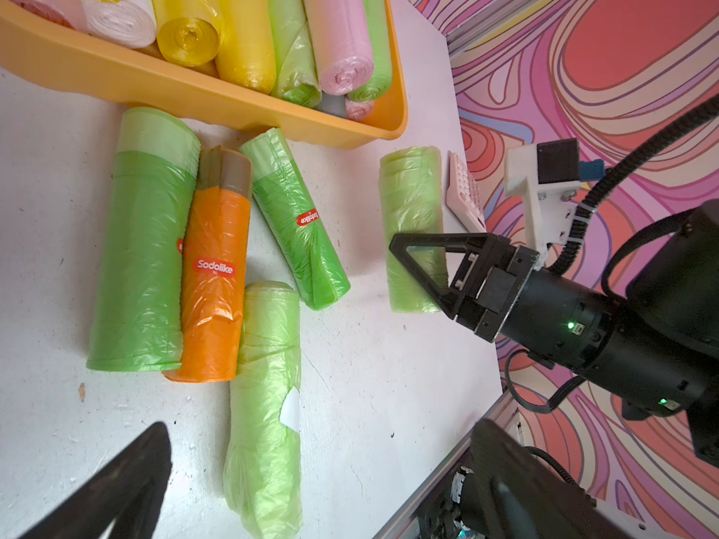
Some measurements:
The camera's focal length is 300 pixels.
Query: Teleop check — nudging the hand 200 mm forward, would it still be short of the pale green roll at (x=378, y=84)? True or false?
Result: true
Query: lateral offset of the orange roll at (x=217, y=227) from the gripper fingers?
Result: left: 65 mm
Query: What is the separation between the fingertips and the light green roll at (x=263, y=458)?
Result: 126 mm
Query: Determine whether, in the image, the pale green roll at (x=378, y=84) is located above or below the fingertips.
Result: above
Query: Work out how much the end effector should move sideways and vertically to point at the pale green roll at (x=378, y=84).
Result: right: 58 mm, up: 103 mm
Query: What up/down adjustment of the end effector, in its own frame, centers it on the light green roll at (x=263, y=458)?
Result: down: 104 mm
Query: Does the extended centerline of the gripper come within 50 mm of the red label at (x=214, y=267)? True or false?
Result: false
